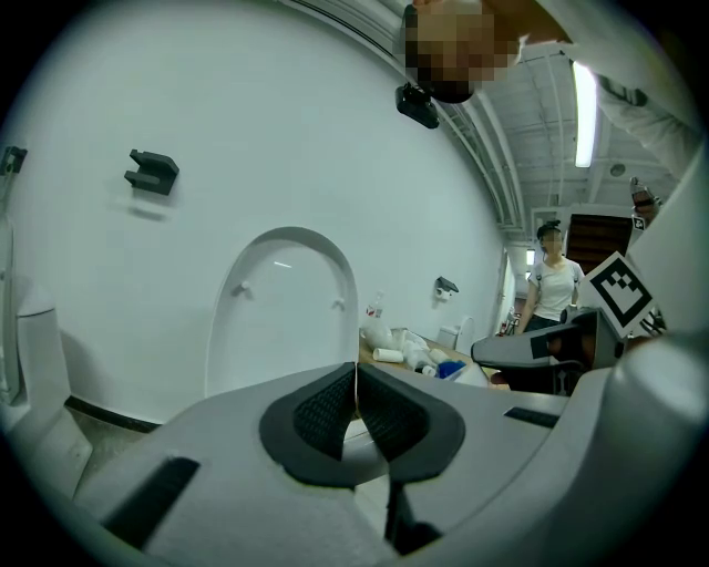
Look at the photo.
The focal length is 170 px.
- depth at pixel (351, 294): 48.3 cm
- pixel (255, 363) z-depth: 32.3 cm
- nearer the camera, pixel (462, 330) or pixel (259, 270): pixel (259, 270)
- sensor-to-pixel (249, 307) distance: 32.6 cm
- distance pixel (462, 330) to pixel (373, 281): 69.4 cm
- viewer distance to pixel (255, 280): 33.6 cm
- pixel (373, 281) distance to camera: 83.9 cm
